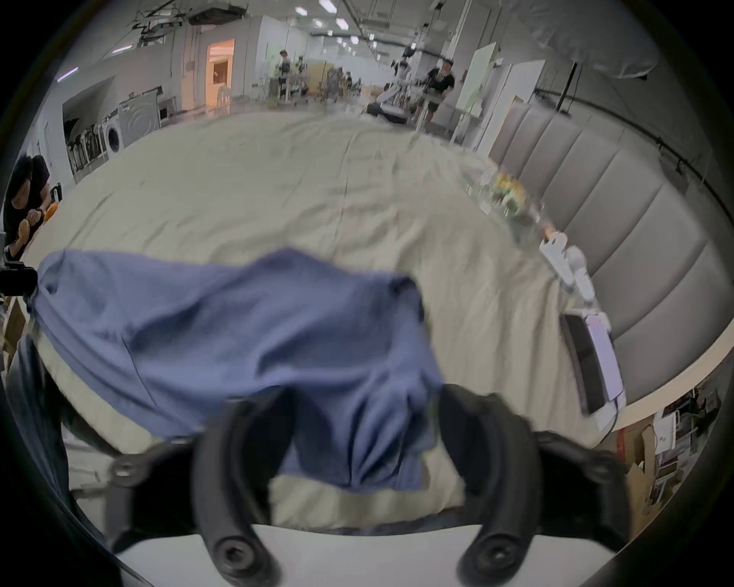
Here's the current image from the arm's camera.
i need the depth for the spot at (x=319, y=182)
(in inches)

12.4 inches.

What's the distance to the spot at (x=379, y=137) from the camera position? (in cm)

56.4 centimeters.

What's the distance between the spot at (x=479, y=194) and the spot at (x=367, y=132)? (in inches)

16.7 inches.

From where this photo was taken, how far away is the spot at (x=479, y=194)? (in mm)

419 millimeters.

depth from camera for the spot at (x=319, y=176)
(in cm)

32.7 centimeters.

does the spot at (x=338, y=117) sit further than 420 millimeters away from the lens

Yes.

